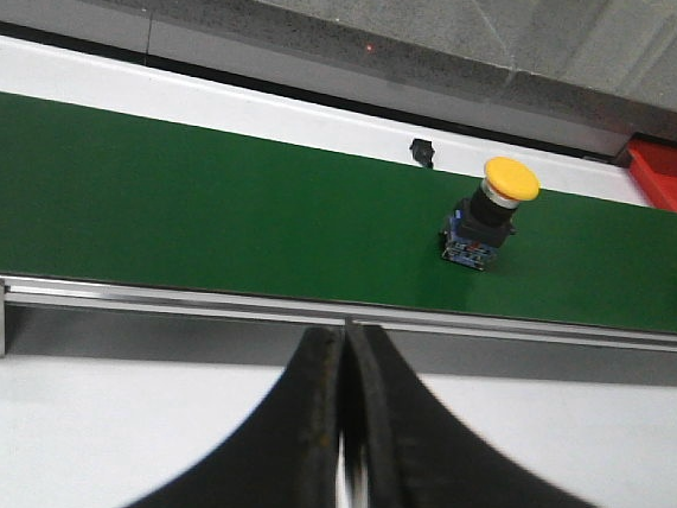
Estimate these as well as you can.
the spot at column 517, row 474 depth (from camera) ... 0.069 m
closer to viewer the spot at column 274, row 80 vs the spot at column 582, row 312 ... the spot at column 582, row 312
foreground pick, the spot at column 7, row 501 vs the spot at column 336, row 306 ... the spot at column 7, row 501
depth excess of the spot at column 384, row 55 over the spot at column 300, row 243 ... 0.216 m
